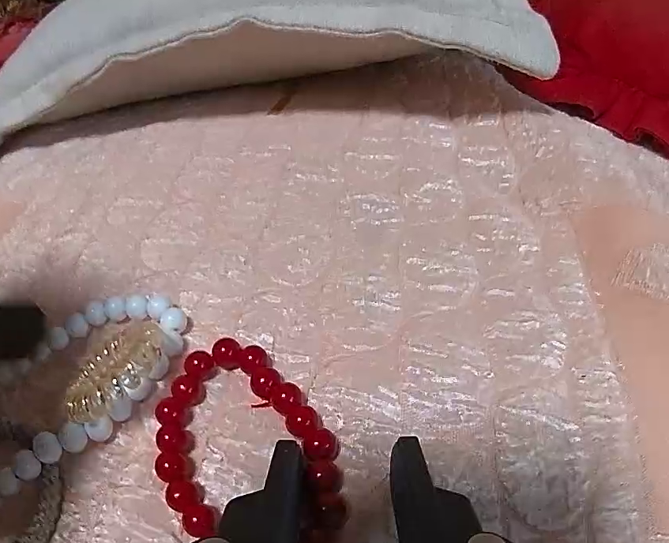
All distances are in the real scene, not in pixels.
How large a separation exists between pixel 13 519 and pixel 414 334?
0.472 feet

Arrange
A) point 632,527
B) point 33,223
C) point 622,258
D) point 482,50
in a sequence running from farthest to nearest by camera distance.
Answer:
point 33,223 → point 482,50 → point 622,258 → point 632,527

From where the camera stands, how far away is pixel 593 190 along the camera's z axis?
0.199 metres

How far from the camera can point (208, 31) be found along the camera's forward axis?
229 millimetres

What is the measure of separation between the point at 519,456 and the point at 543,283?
6.8 cm

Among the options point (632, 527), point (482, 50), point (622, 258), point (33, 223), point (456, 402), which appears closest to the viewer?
point (632, 527)

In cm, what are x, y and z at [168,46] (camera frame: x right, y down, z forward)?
(-9.0, -12.7, 23.8)

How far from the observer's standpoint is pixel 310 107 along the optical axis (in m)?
0.280

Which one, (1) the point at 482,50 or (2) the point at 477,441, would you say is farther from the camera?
(1) the point at 482,50

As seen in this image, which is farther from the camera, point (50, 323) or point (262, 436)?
point (50, 323)

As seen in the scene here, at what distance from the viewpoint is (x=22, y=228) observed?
0.755 feet

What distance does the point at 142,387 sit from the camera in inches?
5.77

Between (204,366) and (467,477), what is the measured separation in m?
0.087

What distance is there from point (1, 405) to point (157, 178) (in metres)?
0.140

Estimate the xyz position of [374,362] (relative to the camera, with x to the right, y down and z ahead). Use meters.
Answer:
(0.012, 0.028, 0.146)

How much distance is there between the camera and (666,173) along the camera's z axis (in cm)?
20.9

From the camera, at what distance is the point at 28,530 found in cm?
11.1

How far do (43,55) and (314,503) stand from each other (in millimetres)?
337

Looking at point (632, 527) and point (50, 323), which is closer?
point (632, 527)

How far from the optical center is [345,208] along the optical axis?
203mm

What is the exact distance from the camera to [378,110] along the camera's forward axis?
0.268 metres

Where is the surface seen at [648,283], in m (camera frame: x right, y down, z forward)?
(0.118, 0.001, 0.157)

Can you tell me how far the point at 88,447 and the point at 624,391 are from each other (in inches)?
6.67
